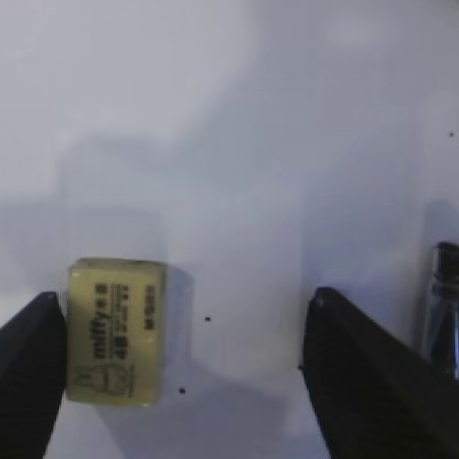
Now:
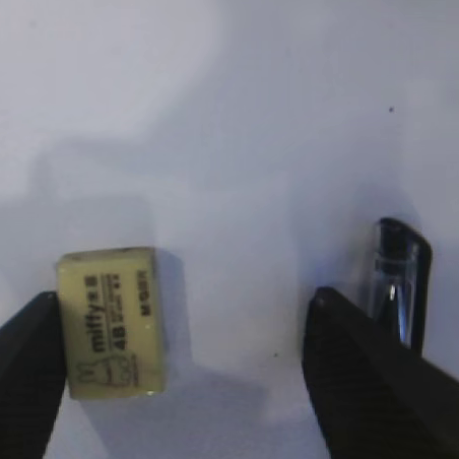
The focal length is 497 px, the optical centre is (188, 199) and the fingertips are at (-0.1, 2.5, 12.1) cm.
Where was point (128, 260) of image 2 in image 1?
[139, 274]
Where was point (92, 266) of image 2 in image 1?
[105, 274]
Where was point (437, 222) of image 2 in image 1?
out of view
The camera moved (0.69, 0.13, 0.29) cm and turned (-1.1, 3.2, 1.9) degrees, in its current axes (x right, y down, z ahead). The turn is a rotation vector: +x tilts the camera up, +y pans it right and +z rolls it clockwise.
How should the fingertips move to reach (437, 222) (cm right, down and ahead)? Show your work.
Same point in image 1: out of view, so can't triangulate
Depth ≈ 11.6 cm
Right of the camera = (x − centre x) × depth / focal length = (437 − 188) × 11.6 / 497 = 5.8 cm
Down from the camera = (y − centre y) × depth / focal length = (222 − 199) × 11.6 / 497 = 0.5 cm
From the fingertips = (right, down, depth) − fingertips = (5.8, 0.5, 11.6) − (-0.1, 2.5, 12.1) = (5.9, -2.0, -0.5) cm
Would the fingertips close on that exact spot? no
